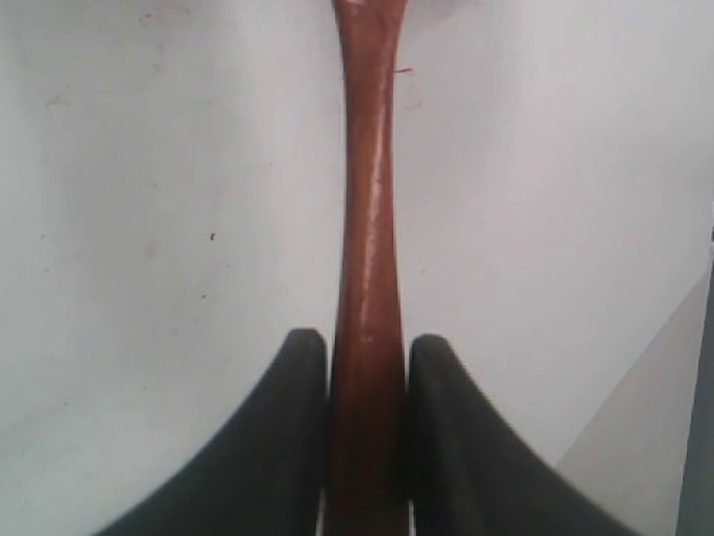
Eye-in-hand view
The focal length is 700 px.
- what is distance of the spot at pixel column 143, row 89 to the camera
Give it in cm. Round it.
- 23 centimeters
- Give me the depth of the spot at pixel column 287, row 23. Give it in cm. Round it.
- 27 centimeters
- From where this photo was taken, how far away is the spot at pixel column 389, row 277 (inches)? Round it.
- 4 inches
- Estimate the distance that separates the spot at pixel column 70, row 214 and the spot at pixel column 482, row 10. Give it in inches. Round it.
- 9 inches
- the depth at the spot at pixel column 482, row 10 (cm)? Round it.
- 35 centimeters
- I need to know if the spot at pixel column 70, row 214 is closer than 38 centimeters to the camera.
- yes
